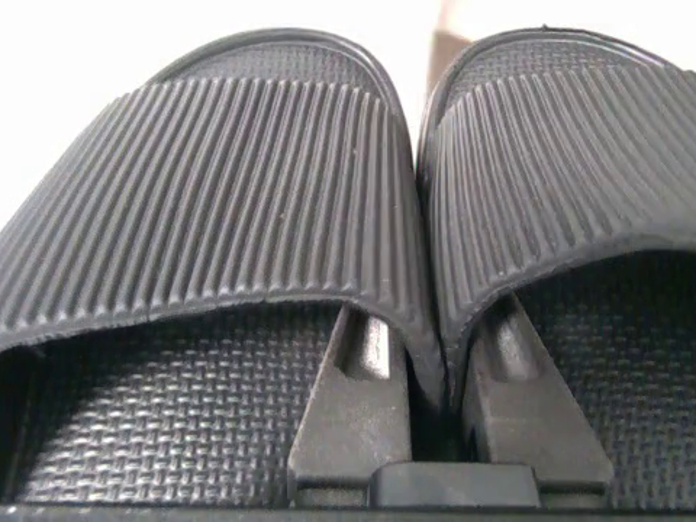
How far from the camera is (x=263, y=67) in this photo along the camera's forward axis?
0.478ft

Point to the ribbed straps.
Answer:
(263,189)

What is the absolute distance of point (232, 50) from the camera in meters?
0.150

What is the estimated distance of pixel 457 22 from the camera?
1.454ft

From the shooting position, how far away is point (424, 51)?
436 millimetres
